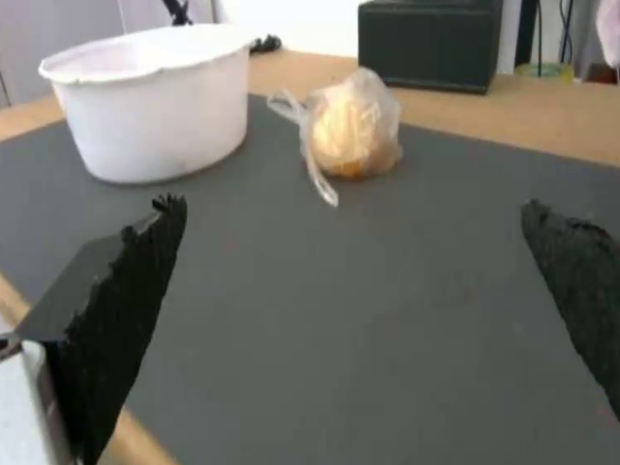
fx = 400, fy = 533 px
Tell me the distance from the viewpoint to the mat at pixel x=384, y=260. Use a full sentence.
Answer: Relative to the camera, the mat at pixel x=384, y=260 sits at a depth of 0.328 m.
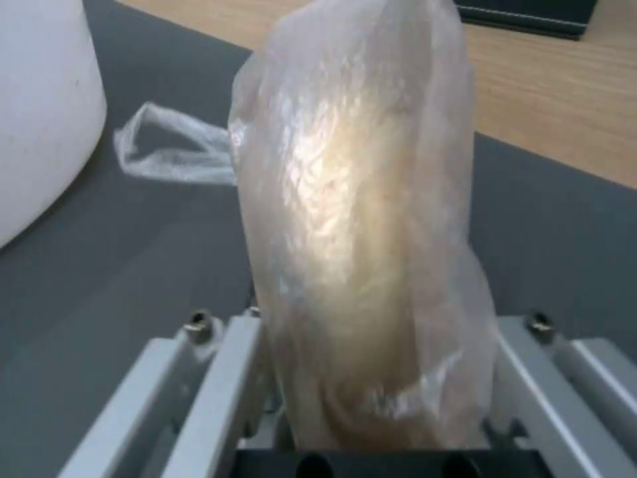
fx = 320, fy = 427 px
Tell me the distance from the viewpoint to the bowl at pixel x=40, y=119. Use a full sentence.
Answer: Relative to the camera, the bowl at pixel x=40, y=119 sits at a depth of 0.149 m.
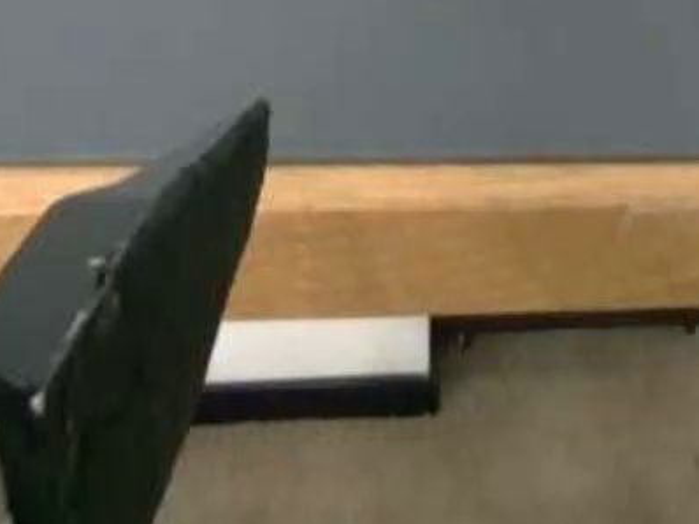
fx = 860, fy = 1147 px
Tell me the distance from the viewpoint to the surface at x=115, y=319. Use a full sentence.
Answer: Relative to the camera, the surface at x=115, y=319 sits at a depth of 0.094 m.
